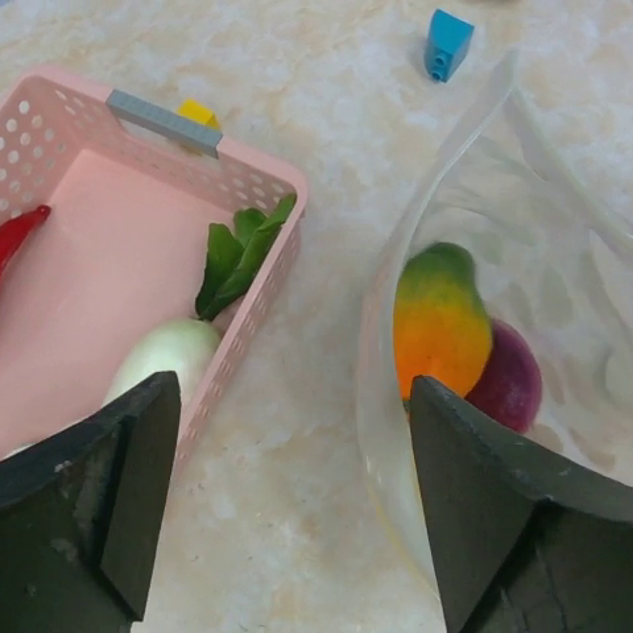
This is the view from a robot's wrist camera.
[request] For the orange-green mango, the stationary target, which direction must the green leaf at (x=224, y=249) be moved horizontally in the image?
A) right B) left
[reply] A
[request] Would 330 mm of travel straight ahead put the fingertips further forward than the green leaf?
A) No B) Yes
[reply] B
